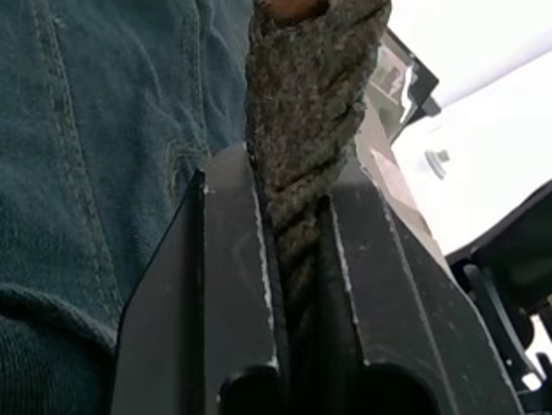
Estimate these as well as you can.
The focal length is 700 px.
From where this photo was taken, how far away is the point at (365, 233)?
0.070 metres.

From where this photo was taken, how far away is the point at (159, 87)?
0.294 metres.

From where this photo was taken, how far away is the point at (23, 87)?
0.211 metres.

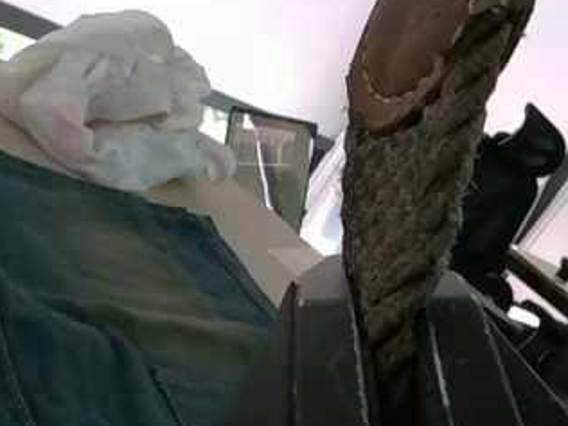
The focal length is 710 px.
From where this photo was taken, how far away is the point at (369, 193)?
0.080 metres.

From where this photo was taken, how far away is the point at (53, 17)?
0.956 metres.

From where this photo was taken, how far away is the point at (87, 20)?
0.603 metres.

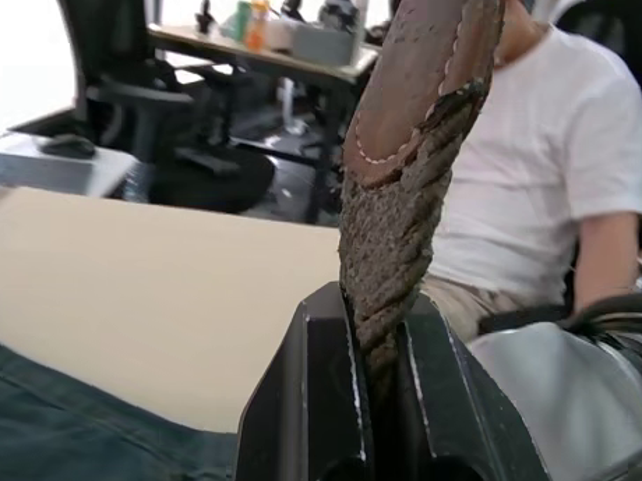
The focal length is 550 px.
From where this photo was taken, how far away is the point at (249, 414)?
0.065 metres.

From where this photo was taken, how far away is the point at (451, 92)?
0.071 metres.

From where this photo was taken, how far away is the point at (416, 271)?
0.070 metres.

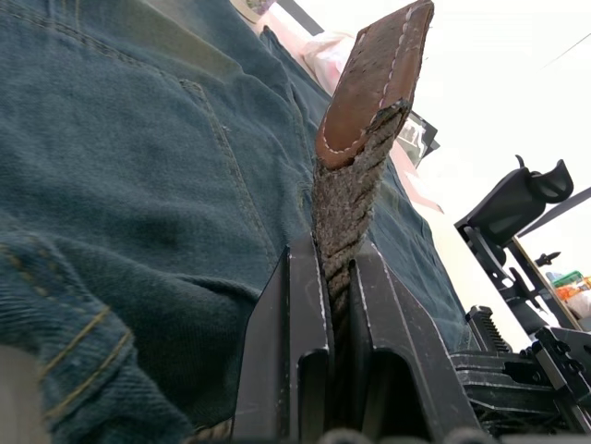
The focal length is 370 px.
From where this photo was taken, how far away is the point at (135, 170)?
0.161 metres.

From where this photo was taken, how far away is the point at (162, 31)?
0.253 metres.

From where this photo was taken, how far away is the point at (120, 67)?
0.196 metres.

